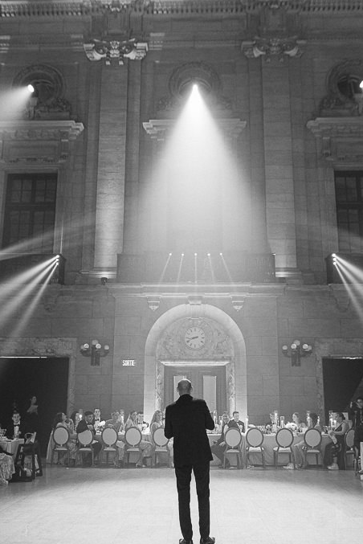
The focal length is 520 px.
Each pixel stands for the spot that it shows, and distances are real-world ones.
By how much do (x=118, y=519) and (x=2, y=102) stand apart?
15381 millimetres

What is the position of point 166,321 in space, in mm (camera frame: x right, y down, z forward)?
(-446, 1502, 15508)

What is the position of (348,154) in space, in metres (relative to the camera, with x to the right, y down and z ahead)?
(5.51, -3.85, 17.07)

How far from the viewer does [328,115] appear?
17.2m

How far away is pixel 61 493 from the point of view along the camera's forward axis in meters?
8.72

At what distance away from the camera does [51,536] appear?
19.3 feet

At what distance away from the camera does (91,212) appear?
16.8 meters

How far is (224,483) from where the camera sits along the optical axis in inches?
394

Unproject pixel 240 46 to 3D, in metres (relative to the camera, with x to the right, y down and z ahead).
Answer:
(2.03, -7.74, 18.02)

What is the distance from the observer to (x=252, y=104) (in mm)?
17525

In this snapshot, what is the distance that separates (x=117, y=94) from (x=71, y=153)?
2.53 meters

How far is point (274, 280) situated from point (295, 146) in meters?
4.81

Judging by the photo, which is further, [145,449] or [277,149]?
[277,149]

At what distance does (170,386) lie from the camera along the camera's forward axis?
615 inches

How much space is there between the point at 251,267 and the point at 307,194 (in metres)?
3.33

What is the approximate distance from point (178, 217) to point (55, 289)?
15.2 ft

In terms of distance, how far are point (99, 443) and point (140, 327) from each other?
363 centimetres

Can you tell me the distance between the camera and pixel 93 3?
17982 millimetres

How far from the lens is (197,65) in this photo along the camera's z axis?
707 inches

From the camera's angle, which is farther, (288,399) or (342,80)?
(342,80)
